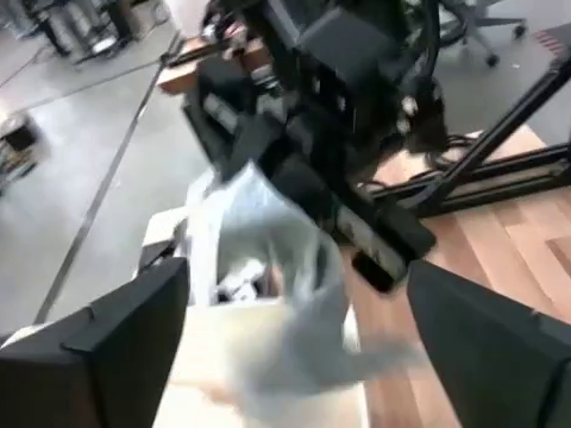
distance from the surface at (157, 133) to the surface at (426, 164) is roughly 283.2 centimetres
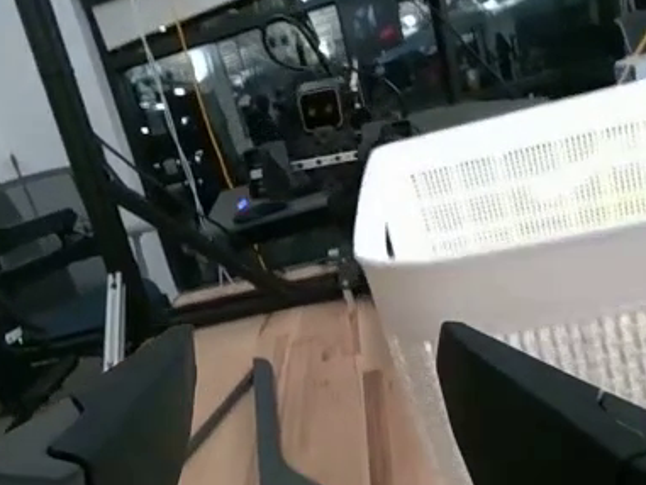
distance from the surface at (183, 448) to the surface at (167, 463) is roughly 1.1 centimetres
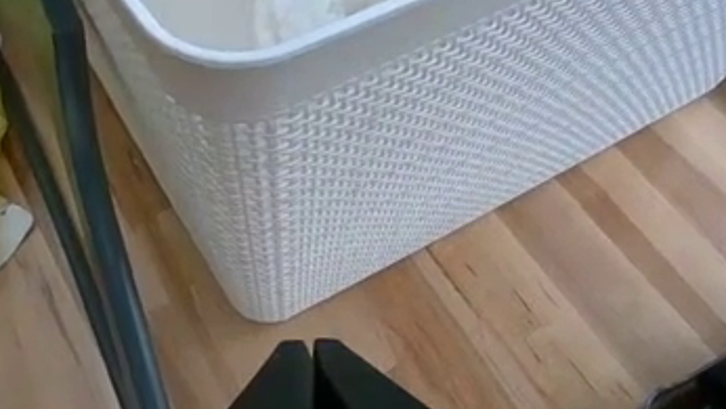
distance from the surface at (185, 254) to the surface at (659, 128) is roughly 28.1 centimetres
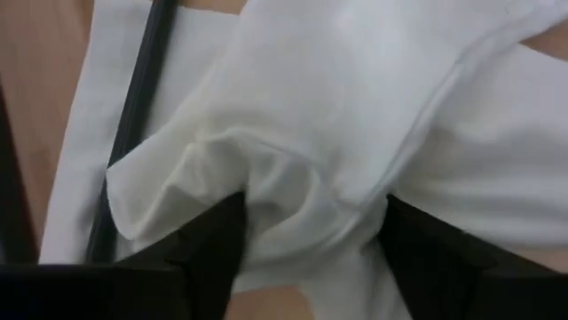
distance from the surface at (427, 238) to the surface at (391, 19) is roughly 8.2 centimetres
